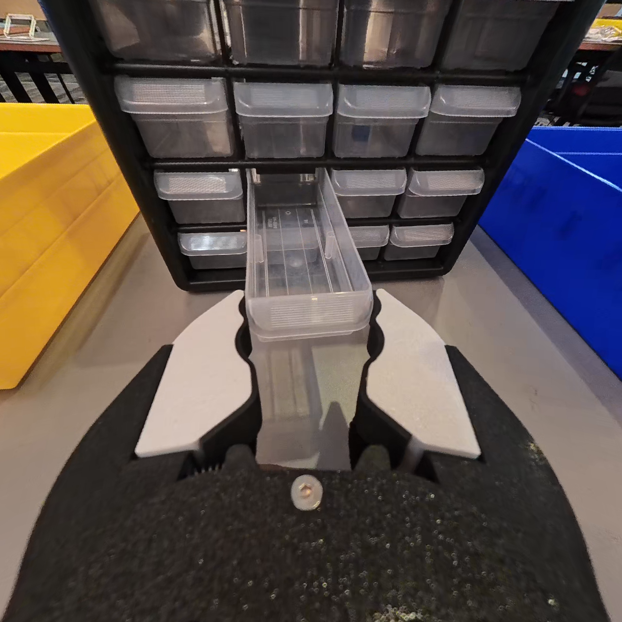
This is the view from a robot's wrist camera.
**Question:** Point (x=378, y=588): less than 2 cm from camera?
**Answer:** No.

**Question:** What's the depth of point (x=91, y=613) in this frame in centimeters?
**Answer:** Around 3.7 cm.

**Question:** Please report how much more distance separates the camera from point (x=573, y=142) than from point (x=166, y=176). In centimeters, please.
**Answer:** Around 13.6 cm.

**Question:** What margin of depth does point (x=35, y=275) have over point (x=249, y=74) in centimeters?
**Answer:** Around 4.9 cm.

